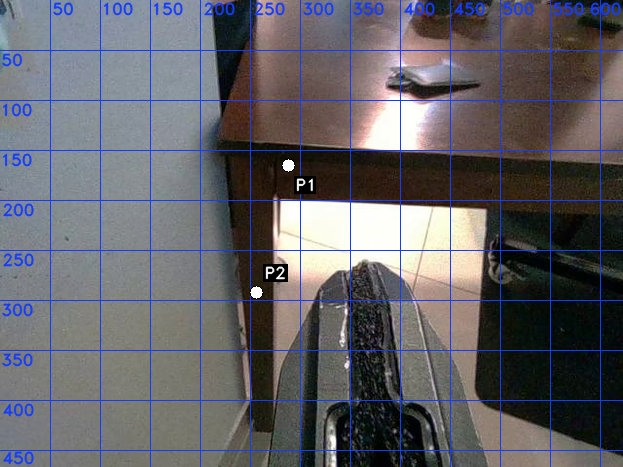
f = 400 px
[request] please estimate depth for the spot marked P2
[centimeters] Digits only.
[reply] 57.9
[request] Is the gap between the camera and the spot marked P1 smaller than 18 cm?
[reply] No.
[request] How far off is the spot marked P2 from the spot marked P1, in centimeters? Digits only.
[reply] 23.1
